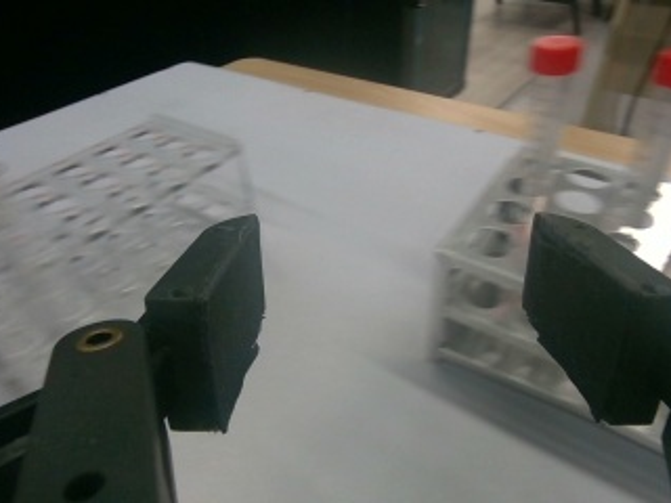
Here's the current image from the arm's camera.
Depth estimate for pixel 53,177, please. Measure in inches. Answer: About 9.9 inches
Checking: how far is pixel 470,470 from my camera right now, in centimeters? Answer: About 18.5 centimeters
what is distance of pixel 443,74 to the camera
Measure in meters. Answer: About 1.837 meters
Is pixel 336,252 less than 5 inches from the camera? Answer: No
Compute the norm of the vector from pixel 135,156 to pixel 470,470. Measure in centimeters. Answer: About 23.7 centimeters
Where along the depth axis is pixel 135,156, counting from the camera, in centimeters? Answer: About 26.5 centimeters
